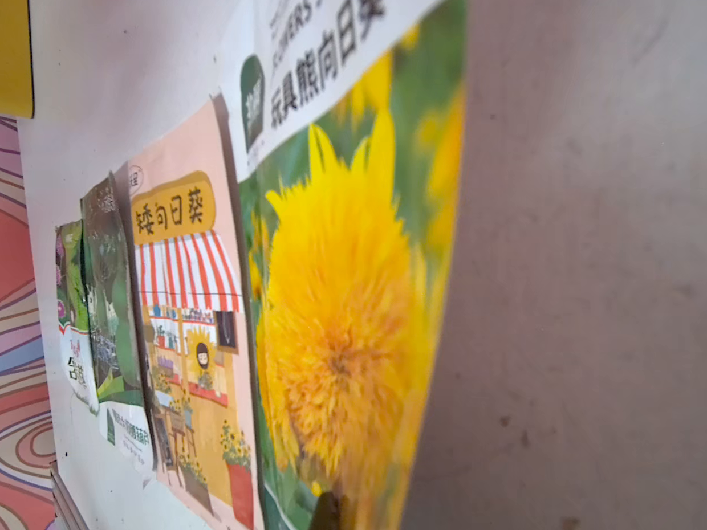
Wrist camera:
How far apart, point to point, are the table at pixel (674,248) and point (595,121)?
~0.9 in.
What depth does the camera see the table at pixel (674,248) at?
~2.4 in.
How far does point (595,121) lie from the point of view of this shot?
~2.6 in.
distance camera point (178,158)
~6.7 in.
